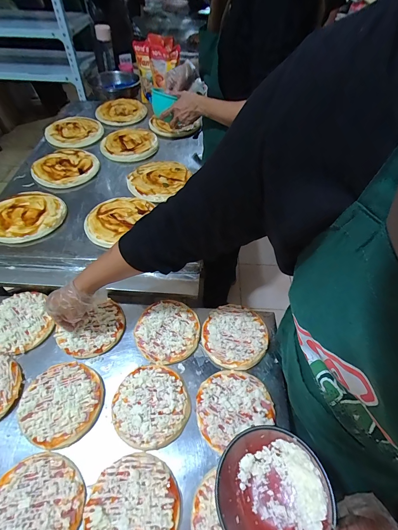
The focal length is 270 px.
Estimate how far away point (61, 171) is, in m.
0.88
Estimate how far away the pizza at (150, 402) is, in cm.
52.3
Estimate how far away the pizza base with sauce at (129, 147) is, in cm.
99.7
